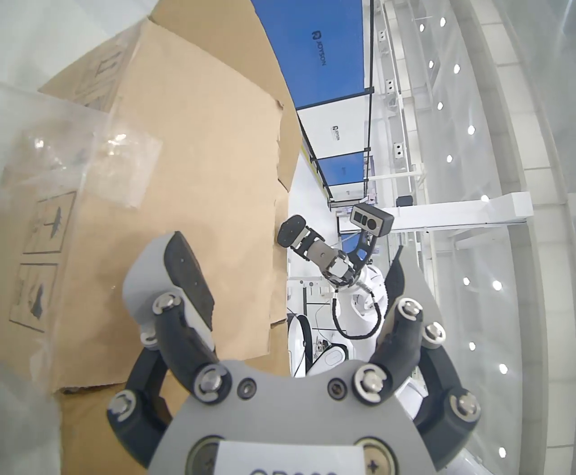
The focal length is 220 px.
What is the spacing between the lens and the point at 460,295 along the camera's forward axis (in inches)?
296.27

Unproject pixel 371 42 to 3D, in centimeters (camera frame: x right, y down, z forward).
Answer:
(76.6, -195.3, 202.9)

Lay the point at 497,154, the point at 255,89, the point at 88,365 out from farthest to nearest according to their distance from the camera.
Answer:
the point at 497,154 > the point at 255,89 > the point at 88,365

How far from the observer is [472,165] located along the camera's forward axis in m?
6.665

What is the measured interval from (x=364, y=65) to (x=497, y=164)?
6592 mm

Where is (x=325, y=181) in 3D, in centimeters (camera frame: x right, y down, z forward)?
(77.2, -139.8, 531.7)

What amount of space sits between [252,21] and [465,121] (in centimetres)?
932.3

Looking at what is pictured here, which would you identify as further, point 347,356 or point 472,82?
point 472,82

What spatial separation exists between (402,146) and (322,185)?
3.885m

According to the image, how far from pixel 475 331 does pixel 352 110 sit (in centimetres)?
814.8

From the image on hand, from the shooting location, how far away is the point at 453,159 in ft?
24.136

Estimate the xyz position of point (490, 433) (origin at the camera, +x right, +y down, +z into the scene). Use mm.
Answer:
(5982, 6002, 5675)

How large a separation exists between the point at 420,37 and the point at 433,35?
426 mm

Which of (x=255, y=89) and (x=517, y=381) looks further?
(x=517, y=381)

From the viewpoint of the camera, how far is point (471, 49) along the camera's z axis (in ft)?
19.845

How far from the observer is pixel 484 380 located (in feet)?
20.258

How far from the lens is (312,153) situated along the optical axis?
4071mm

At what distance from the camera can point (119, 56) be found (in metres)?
0.129

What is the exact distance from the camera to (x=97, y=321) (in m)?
0.109

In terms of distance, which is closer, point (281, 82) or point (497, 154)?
point (281, 82)

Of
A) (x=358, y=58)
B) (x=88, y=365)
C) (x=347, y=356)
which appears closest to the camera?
(x=88, y=365)

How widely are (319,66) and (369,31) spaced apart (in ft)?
1.884

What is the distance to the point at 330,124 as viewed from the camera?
3268 millimetres
